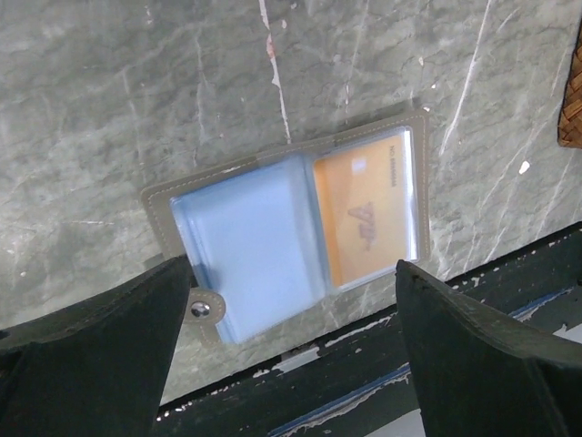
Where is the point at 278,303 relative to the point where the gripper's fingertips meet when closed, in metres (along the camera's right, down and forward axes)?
(-0.007, 0.031, 0.080)

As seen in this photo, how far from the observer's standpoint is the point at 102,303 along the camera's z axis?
0.099m

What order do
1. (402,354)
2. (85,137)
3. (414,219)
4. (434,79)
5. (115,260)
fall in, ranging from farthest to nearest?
(402,354), (414,219), (434,79), (115,260), (85,137)

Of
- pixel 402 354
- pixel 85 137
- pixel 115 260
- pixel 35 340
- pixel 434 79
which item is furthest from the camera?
pixel 402 354

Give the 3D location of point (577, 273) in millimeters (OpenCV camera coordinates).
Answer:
(271, 52, 356)

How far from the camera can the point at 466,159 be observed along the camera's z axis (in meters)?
0.254

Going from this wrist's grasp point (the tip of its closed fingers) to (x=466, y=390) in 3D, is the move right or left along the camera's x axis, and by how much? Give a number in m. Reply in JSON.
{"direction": "right", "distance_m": 0.037}

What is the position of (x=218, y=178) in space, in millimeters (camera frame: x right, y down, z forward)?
(-35, -19, 195)

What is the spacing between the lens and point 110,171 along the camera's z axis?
181 millimetres

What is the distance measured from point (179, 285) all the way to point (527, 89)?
247 mm

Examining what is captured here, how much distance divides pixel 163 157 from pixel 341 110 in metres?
0.094

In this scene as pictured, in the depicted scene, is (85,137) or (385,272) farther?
(385,272)

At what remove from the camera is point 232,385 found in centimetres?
25.8

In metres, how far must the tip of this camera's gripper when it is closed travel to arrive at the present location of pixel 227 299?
0.077

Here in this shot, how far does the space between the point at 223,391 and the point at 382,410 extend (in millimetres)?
145

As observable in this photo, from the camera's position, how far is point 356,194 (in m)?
0.220

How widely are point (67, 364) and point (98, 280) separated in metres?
0.135

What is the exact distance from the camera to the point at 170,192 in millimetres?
192

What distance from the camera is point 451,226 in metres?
0.273

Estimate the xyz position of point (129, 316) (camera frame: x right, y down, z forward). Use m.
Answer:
(-0.041, 0.025, 0.101)

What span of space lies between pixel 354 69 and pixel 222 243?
11.2 cm

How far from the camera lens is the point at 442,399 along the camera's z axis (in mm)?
96

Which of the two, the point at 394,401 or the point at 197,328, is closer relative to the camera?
the point at 197,328

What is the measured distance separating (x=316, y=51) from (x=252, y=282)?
12.4 centimetres

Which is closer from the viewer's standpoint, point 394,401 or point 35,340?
point 35,340

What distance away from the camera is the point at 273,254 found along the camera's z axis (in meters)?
0.215

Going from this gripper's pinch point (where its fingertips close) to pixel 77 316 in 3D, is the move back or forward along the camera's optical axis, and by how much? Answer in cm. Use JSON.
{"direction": "back", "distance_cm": 5.8}
